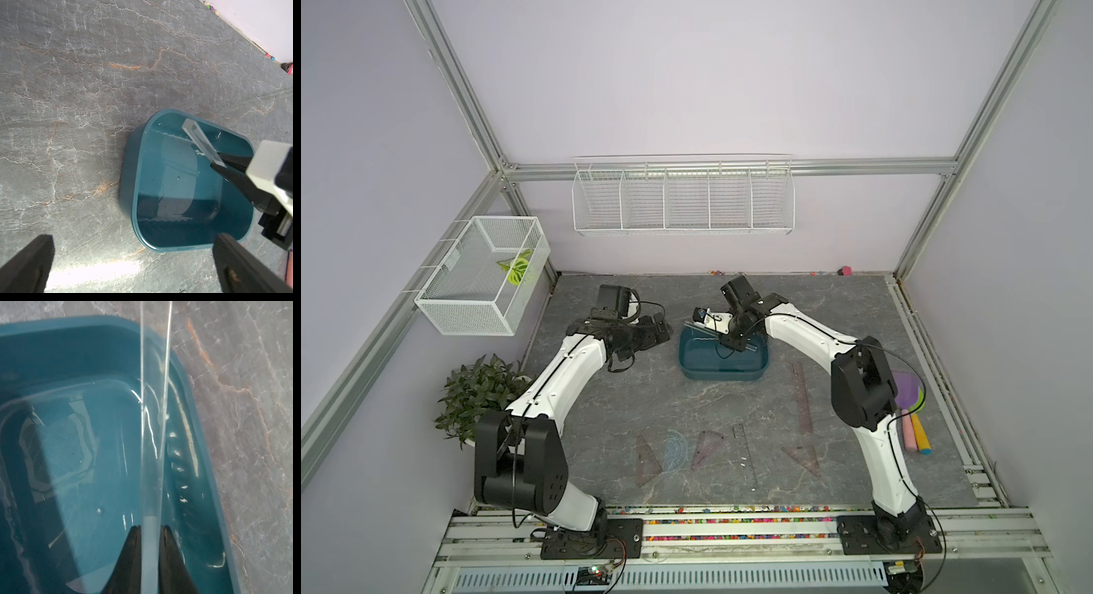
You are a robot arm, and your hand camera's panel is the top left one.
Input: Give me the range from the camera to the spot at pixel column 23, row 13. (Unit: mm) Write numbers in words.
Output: One hundred eighty-nine millimetres.
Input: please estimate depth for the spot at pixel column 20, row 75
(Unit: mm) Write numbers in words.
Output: One hundred eighty-six millimetres.
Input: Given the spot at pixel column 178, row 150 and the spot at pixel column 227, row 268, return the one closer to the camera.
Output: The spot at pixel column 227, row 268.
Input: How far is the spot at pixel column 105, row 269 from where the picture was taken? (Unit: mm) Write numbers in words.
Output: Two hundred thirty-four millimetres.
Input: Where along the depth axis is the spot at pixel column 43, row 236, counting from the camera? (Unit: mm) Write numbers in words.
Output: Eighty-four millimetres.
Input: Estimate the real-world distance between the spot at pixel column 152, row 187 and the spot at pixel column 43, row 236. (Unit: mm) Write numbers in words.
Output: Two hundred seven millimetres.
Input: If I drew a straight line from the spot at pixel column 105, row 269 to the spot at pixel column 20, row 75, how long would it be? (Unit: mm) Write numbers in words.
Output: Two hundred fifty-seven millimetres.
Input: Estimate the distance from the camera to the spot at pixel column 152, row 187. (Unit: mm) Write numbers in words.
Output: Two hundred eighty-one millimetres.
